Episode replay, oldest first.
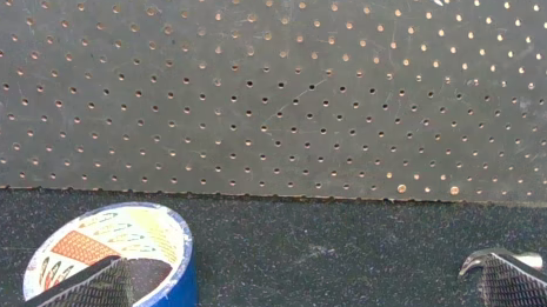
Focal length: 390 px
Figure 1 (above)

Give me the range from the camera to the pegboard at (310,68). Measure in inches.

approximately 12.2 inches

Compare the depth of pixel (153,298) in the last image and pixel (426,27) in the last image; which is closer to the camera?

pixel (153,298) in the last image

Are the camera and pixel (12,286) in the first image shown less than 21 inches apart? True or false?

true

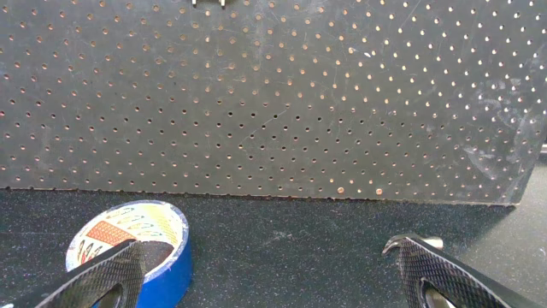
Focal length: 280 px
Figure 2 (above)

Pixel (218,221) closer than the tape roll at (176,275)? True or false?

false

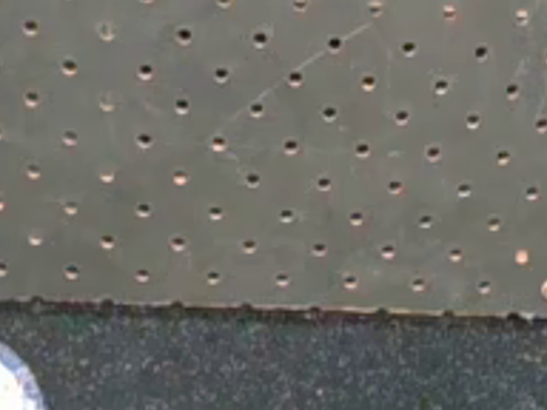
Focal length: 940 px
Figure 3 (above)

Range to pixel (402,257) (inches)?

approximately 13.7 inches

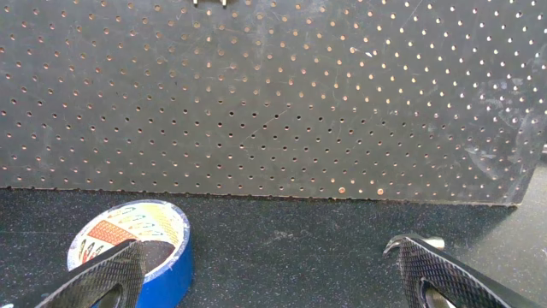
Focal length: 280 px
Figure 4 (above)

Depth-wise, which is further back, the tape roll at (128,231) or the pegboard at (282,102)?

the pegboard

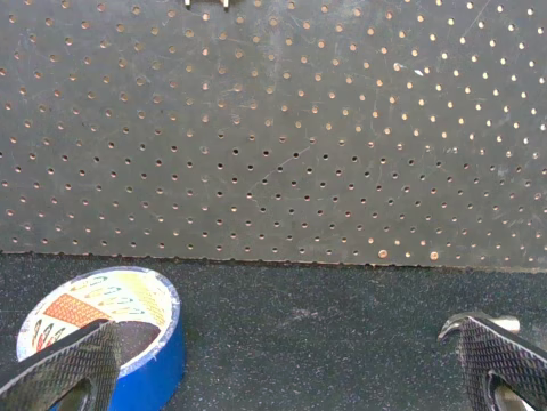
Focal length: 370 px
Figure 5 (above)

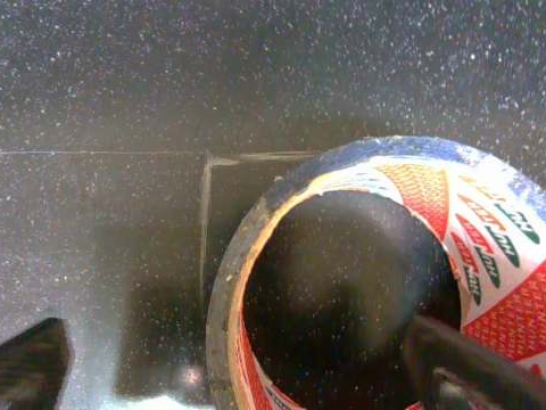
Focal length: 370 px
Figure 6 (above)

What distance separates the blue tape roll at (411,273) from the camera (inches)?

approximately 5.3 inches

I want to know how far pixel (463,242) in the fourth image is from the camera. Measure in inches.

approximately 12.5 inches

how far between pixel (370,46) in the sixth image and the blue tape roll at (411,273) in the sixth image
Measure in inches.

approximately 3.3 inches

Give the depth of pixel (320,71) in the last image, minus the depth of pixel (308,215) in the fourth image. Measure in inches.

-7.6 inches

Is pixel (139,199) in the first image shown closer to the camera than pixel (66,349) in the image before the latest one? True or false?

false

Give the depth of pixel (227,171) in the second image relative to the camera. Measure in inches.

approximately 13.4 inches

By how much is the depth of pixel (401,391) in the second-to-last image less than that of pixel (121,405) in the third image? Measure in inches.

2.7 inches

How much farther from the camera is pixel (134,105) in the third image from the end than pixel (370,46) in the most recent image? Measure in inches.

6.4 inches

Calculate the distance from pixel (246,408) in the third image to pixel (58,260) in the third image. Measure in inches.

approximately 3.5 inches

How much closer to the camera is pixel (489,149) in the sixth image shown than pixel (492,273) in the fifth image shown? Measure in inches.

8.6 inches

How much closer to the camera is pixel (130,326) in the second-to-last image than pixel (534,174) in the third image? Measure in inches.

2.1 inches

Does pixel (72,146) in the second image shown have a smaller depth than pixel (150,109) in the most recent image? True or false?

false

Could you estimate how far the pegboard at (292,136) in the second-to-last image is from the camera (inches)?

approximately 12.3 inches

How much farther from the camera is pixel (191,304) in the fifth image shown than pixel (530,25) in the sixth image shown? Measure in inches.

6.2 inches

